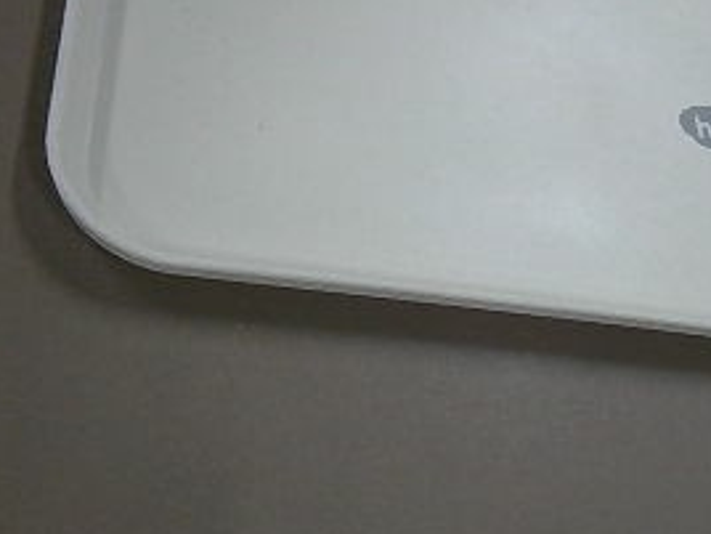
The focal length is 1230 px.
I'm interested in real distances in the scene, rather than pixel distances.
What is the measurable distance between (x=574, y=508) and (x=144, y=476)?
0.366 feet

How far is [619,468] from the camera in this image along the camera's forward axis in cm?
33.3

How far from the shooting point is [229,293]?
12.92 inches

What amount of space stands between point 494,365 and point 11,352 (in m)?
0.124

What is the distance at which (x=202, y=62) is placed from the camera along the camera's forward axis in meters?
0.355

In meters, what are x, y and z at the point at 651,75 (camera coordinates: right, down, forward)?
(0.097, -0.063, 0.397)

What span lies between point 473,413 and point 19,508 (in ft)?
0.379

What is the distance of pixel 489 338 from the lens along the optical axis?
13.44 inches

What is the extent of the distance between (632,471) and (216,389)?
11.5 cm

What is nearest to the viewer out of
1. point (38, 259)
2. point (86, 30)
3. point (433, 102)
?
point (38, 259)

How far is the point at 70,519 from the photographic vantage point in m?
0.294

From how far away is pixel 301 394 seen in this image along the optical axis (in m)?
0.321

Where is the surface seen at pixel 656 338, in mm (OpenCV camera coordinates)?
(88, 21, 355)

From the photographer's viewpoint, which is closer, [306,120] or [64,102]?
[64,102]

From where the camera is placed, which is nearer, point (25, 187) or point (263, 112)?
point (25, 187)

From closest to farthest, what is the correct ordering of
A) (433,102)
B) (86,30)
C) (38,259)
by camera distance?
(38,259) < (86,30) < (433,102)

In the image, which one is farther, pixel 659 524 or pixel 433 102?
pixel 433 102

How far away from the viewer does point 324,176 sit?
1.146 ft

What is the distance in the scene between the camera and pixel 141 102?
0.345 metres

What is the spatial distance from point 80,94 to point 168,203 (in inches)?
1.46

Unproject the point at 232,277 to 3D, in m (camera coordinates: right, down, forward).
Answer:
(-0.031, 0.003, 0.322)

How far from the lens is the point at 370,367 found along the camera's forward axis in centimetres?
32.9

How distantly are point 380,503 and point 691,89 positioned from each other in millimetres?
179
